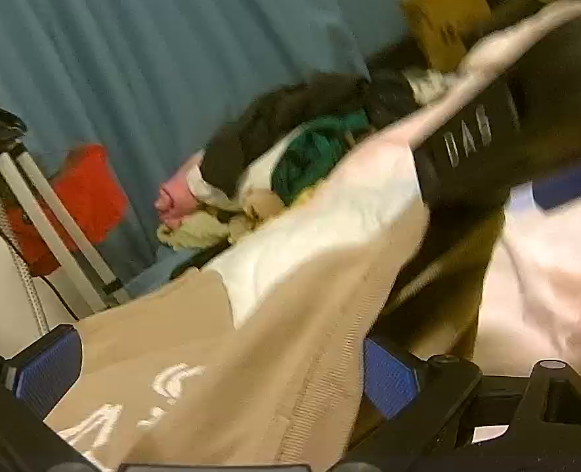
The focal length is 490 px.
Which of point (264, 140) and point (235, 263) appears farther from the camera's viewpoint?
point (264, 140)

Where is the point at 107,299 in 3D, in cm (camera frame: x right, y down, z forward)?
(-42.5, 15.3, 108.0)

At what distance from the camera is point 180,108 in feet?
4.70

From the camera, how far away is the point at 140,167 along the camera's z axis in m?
1.41

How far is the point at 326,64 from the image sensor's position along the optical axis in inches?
59.31

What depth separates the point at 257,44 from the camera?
1.48m

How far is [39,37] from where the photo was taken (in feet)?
4.00

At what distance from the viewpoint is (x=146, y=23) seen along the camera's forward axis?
4.403 ft

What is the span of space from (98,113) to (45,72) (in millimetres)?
211

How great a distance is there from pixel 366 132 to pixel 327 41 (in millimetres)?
485

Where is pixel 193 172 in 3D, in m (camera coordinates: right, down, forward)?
(-0.242, -0.159, 1.193)

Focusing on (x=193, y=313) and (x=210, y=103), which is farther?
(x=210, y=103)

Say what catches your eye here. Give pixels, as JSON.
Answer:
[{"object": "tan garment", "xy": [277, 336]}]

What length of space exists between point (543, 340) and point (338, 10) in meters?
1.49

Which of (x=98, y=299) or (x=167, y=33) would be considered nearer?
(x=98, y=299)

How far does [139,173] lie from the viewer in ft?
4.63

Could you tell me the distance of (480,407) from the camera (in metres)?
0.09

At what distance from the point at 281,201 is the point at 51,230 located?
20.17 inches
